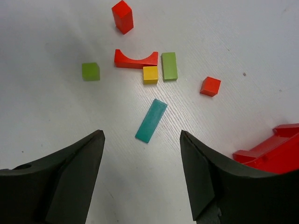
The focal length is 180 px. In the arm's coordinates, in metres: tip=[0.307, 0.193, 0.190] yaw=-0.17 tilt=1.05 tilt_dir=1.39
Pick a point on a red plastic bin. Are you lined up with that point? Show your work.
Red plastic bin: pixel (273, 149)
Where the gripper would land if lowered straight down: (143, 140)
Error right in the picture ~ 0.181 m
Error up in the picture ~ -0.014 m
Picture right, in the arm's axes = (cos(yaw), sin(yaw)) = (cos(-0.17), sin(-0.17)) = (0.986, -0.169)
Picture up, in the arm's axes = (-sin(yaw), cos(yaw)) = (0.169, 0.986)
Move = error right * picture right + error up * picture up = 0.181 * (0.986, -0.169) + (-0.014) * (0.169, 0.986) = (0.176, -0.044) m
Target = tip + move = (0.307, 0.193) + (0.176, -0.044) = (0.483, 0.149) m
Distance to move = sqrt(0.176**2 + (-0.044)**2) = 0.181 m
Lined up (within 0.02 m)? 0.181 >= 0.02, so no
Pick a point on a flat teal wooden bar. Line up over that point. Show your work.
Flat teal wooden bar: pixel (150, 120)
Where the gripper would land if lowered straight down: (143, 140)
Error right in the picture ~ 0.012 m
Error up in the picture ~ 0.034 m
Picture right, in the arm's axes = (cos(yaw), sin(yaw)) = (cos(-0.17), sin(-0.17)) = (0.986, -0.169)
Picture up, in the arm's axes = (-sin(yaw), cos(yaw)) = (0.169, 0.986)
Move = error right * picture right + error up * picture up = 0.012 * (0.986, -0.169) + 0.034 * (0.169, 0.986) = (0.018, 0.031) m
Target = tip + move = (0.307, 0.193) + (0.018, 0.031) = (0.325, 0.224) m
Distance to move = sqrt(0.018**2 + 0.031**2) = 0.036 m
Lined up already (within 0.02 m)? 0.036 >= 0.02, so no
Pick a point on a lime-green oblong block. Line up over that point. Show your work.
Lime-green oblong block: pixel (169, 65)
Where the gripper would land if lowered straight down: (143, 140)
Error right in the picture ~ 0.045 m
Error up in the picture ~ 0.133 m
Picture right, in the arm's axes = (cos(yaw), sin(yaw)) = (cos(-0.17), sin(-0.17)) = (0.986, -0.169)
Picture up, in the arm's axes = (-sin(yaw), cos(yaw)) = (0.169, 0.986)
Move = error right * picture right + error up * picture up = 0.045 * (0.986, -0.169) + 0.133 * (0.169, 0.986) = (0.067, 0.124) m
Target = tip + move = (0.307, 0.193) + (0.067, 0.124) = (0.374, 0.317) m
Distance to move = sqrt(0.067**2 + 0.124**2) = 0.141 m
Lined up already (within 0.02 m)? 0.141 >= 0.02, so no
